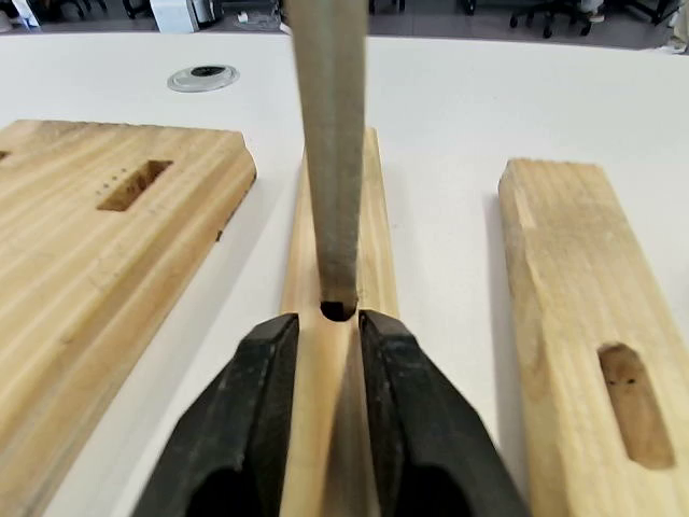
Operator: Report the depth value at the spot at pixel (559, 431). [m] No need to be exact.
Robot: Approx. 0.08m.
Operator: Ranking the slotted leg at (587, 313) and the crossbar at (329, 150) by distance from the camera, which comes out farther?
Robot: The slotted leg.
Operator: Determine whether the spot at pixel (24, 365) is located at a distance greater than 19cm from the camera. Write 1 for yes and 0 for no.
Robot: 0
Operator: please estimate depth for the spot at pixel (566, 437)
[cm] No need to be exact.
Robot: Approx. 8cm.
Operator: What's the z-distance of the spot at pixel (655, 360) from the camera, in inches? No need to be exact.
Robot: Approx. 4in.
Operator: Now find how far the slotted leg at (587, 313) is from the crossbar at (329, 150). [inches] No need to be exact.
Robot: Approx. 4in.
